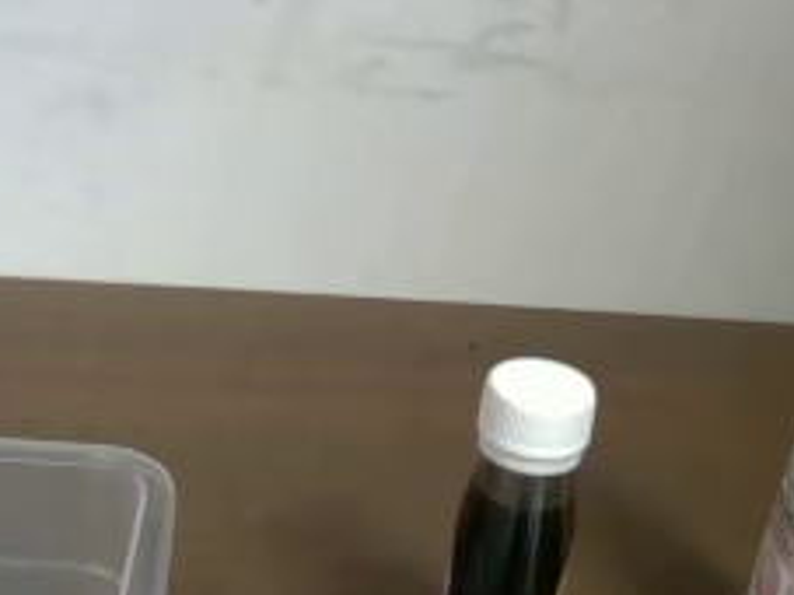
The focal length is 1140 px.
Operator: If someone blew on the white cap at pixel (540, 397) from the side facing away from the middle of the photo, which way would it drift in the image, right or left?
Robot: Left.
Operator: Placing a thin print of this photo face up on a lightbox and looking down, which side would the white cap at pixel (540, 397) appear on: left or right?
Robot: Right.
